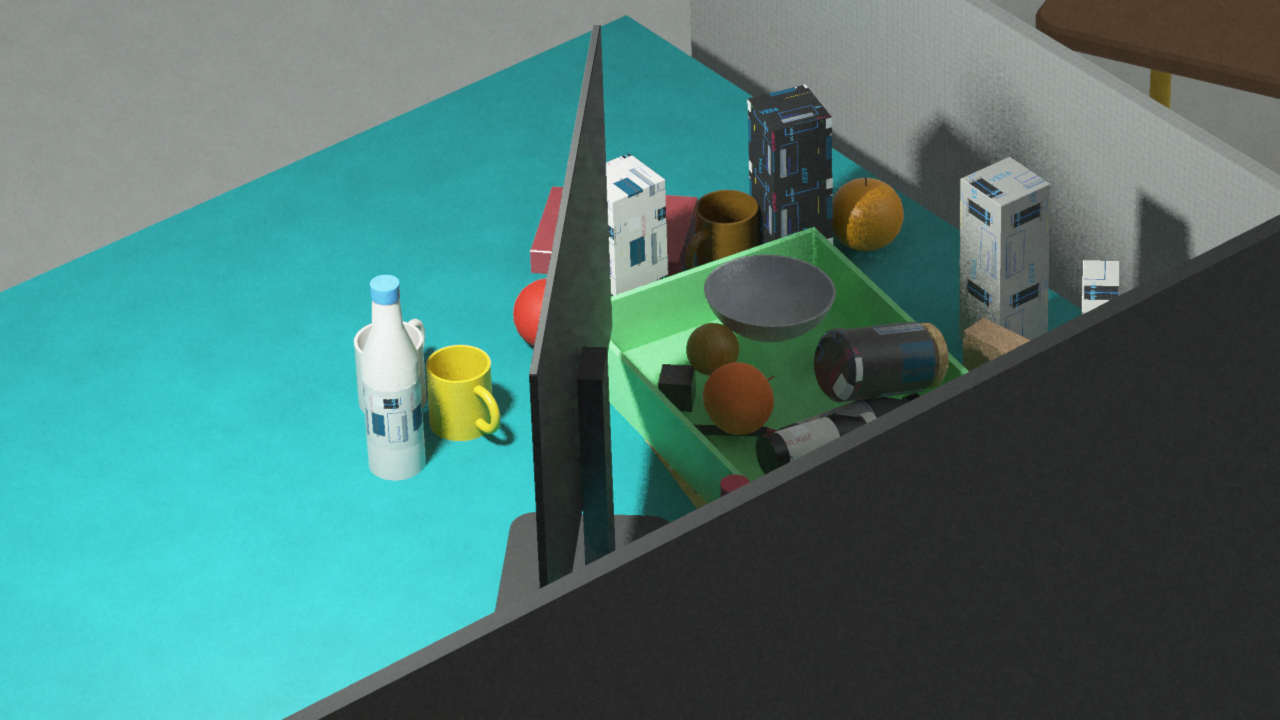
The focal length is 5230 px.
So is the ball at (711, 347) further from the camera than 1300 centimeters, would you say?
=> No
Give the depth of point (546, 259) relative to the camera. In cm, please.
=> About 576 centimeters
Distance of the box at (1005, 249) from the lens in cm?
=> About 552 centimeters
At what distance from the camera does point (294, 406) appear in cm?
=> About 559 centimeters
Estimate how far the ball at (711, 347) lies from the block at (678, 385) in the physical scene. In cm, please.
=> About 6 centimeters
The jar at (880, 361): less than 310 centimeters from camera?
=> No
What distance separates point (546, 259) from the box at (1005, 249) in cm?
=> About 55 centimeters
What depth does the camera see the block at (678, 385) at in cm?
=> About 554 centimeters
